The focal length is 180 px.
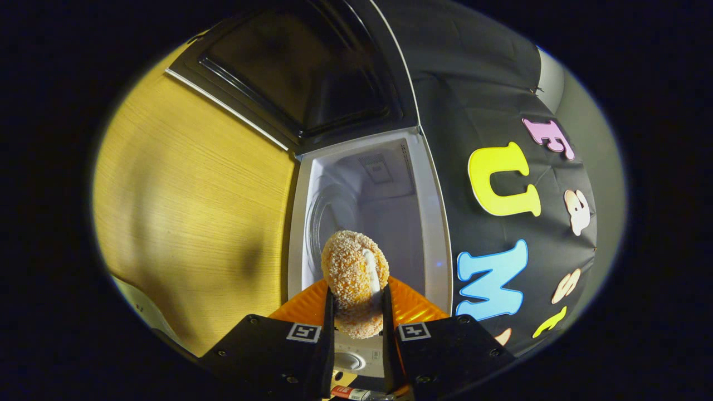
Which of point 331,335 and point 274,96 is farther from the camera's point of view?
point 274,96

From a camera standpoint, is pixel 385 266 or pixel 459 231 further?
pixel 459 231

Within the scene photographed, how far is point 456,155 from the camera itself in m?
0.551

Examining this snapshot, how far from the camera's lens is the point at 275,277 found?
225mm

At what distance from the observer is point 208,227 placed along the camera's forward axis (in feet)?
0.479

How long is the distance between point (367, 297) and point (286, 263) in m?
0.191

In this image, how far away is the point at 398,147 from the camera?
27.8 cm

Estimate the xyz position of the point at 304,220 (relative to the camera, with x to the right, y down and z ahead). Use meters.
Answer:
(-0.082, 0.029, 0.265)

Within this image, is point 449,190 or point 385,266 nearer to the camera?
point 385,266

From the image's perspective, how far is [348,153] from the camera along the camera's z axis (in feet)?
0.976

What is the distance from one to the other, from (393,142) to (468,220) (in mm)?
405

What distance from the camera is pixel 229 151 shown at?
181 mm

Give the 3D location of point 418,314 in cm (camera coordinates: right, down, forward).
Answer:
(3.6, 7.3, 8.1)

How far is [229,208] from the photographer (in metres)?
0.180

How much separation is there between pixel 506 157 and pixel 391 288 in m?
0.703

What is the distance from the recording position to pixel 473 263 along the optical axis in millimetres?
447

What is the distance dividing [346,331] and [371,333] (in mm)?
19
